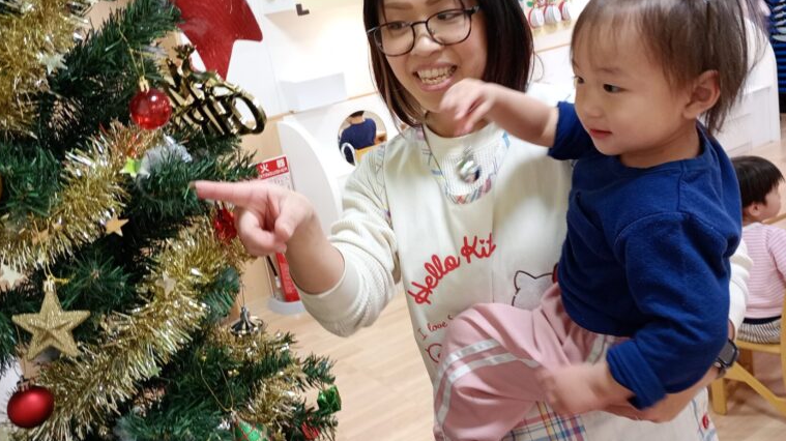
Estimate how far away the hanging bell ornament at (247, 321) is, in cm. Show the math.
Edges: (246, 306), (233, 333)
Actual span ≈ 3.8 cm
Span in pixels = √((246 - 233)² + (333 - 306)²) = 30 px
Focal length ≈ 760 px
Depth = focal length · actual span / span in pixels = 760 · 3.8 / 30 = 96.3 cm
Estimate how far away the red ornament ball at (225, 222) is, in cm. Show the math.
Edges: (220, 206), (228, 242)
Actual span ≈ 4.3 cm
Span in pixels = √((228 - 220)² + (242 - 206)²) = 37 px
Depth = focal length · actual span / span in pixels = 760 · 4.3 / 37 = 88.3 cm
